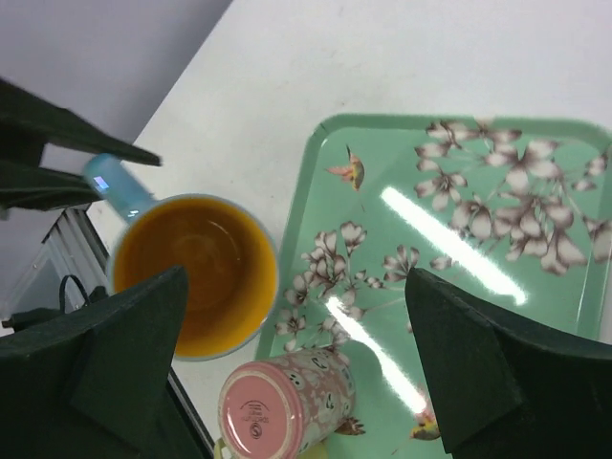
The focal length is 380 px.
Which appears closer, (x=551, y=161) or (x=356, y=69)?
(x=551, y=161)

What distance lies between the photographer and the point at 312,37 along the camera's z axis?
0.499 m

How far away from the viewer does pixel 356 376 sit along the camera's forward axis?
389 mm

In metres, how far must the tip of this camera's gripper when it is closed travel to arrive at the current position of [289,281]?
0.302

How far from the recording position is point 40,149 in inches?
7.42

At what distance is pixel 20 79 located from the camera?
52.2 centimetres

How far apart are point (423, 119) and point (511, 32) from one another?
0.123 m

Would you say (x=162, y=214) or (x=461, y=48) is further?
(x=461, y=48)

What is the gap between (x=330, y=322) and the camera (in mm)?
413

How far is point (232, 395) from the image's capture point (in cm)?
32.0

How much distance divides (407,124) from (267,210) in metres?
0.199

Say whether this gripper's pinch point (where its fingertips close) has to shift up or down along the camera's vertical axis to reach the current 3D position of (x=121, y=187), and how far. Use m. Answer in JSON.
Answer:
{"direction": "up", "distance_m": 0.039}

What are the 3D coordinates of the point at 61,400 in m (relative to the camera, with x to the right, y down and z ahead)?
(-0.046, 0.033, 0.071)

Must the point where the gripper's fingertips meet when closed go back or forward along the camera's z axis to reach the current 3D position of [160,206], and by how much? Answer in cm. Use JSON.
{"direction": "forward", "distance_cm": 3.5}

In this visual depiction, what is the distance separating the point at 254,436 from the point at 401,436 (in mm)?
146

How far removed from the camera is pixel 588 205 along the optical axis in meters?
0.322

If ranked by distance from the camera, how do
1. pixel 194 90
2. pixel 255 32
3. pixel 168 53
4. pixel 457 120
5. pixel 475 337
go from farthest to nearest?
1. pixel 168 53
2. pixel 194 90
3. pixel 255 32
4. pixel 457 120
5. pixel 475 337

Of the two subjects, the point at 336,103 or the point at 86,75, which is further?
the point at 86,75

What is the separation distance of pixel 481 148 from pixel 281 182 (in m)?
0.234

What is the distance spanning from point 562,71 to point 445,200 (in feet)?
0.527

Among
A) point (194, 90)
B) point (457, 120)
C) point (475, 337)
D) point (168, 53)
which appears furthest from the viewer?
point (168, 53)

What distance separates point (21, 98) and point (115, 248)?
0.115 metres

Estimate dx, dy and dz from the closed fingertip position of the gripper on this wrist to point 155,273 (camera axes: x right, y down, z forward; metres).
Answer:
(-0.078, 0.006, 0.054)

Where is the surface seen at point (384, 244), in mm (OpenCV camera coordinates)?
(86, 17, 400)

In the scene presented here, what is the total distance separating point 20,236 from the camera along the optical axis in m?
0.681

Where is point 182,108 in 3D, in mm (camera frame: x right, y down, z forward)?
(-194, -190, 596)

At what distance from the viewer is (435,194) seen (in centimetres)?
38.5
